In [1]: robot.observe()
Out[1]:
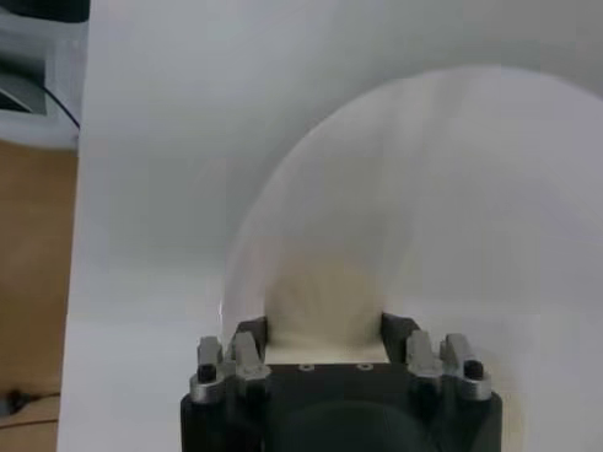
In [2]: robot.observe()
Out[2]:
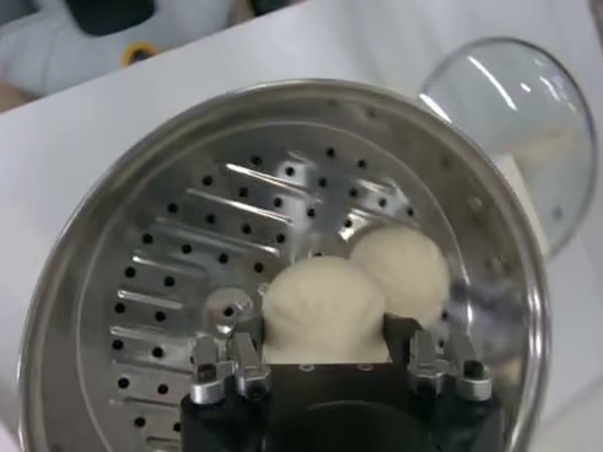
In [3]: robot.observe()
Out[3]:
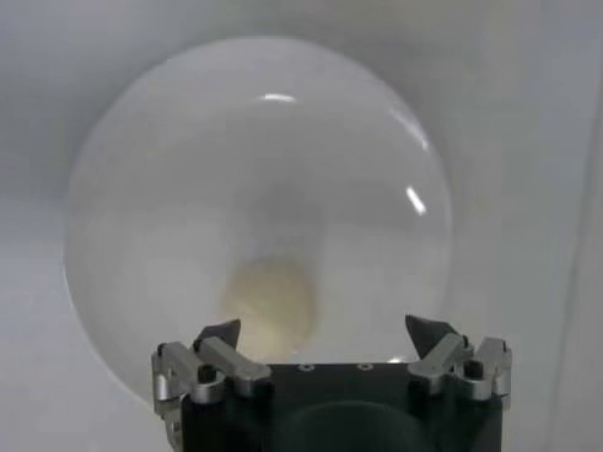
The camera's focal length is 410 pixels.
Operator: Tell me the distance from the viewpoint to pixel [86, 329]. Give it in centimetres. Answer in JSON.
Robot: {"estimate_cm": 30.1}
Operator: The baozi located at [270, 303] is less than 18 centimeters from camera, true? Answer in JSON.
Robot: {"estimate": false}
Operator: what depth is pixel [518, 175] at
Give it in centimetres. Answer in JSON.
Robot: {"estimate_cm": 40.0}
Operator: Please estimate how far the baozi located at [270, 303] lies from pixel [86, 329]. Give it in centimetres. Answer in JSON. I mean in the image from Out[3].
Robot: {"estimate_cm": 14.2}
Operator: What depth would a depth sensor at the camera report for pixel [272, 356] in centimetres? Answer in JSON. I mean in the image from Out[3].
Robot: {"estimate_cm": 35.0}
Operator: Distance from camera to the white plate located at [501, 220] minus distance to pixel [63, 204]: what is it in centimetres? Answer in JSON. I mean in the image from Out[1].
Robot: {"estimate_cm": -69.5}
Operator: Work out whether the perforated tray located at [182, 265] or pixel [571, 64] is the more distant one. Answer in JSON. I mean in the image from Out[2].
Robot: {"estimate": "pixel [571, 64]"}
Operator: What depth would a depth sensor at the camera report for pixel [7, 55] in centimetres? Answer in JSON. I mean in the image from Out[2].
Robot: {"estimate_cm": 79.4}
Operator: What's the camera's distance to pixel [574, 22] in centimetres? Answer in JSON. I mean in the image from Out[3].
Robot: {"estimate_cm": 39.9}
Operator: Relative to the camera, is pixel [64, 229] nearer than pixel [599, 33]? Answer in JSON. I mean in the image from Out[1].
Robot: {"estimate": false}
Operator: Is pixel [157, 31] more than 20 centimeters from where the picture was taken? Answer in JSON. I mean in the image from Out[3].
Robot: {"estimate": true}
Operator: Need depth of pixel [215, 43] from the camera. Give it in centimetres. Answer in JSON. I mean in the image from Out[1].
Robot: {"estimate_cm": 25.5}
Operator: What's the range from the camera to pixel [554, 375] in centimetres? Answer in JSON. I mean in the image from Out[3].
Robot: {"estimate_cm": 44.0}
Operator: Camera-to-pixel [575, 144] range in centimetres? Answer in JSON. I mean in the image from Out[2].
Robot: {"estimate_cm": 53.5}
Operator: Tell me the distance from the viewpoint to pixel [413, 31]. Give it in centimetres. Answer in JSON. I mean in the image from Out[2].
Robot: {"estimate_cm": 47.1}
